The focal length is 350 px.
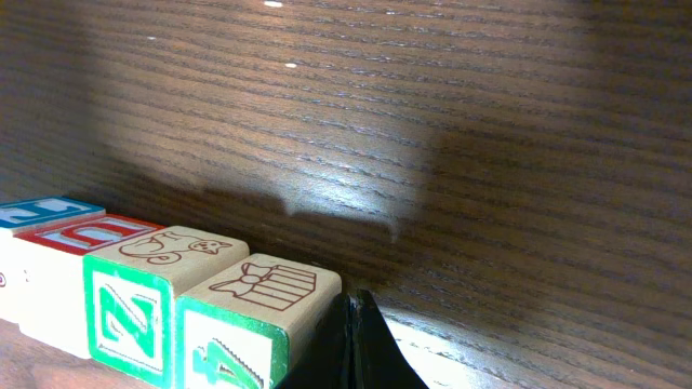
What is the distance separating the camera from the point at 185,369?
8.2 cm

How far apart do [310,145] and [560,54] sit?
66 millimetres

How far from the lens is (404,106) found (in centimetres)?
9.2

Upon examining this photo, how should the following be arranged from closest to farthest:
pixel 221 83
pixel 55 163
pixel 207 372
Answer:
1. pixel 207 372
2. pixel 221 83
3. pixel 55 163

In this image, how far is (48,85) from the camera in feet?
0.419

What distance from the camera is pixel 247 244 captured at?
0.108 m

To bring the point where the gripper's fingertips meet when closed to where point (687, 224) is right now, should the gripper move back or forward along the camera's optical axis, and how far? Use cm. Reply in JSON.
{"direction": "back", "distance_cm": 1.7}

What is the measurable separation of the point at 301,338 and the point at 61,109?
0.406 feet

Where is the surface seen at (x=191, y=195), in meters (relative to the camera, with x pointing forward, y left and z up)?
(0.116, 0.050, -0.001)

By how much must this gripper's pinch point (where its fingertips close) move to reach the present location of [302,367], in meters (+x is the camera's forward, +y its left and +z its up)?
(-0.037, 0.007, 0.006)

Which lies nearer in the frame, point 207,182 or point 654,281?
point 654,281

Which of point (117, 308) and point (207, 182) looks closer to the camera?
point (117, 308)

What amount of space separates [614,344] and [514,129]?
58mm

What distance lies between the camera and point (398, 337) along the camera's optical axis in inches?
4.01

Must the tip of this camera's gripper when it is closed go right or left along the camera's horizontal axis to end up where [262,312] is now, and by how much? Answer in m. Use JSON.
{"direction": "left", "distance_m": 0.018}

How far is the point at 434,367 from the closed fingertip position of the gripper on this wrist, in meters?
0.031

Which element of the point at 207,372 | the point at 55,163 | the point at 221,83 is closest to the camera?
the point at 207,372

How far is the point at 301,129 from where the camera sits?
0.101 meters

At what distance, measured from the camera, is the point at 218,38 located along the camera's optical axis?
10.5 centimetres

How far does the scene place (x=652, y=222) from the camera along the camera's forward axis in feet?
0.261

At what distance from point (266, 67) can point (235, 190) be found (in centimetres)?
3.9

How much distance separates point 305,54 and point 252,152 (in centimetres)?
3.3

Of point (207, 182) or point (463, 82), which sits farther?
point (207, 182)

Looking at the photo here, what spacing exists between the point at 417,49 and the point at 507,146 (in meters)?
0.033

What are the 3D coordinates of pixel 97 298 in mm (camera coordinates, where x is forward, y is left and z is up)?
(88, 62, -27)

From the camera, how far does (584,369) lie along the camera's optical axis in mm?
88

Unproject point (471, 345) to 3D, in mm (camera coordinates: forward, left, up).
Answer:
(96, -35, -42)
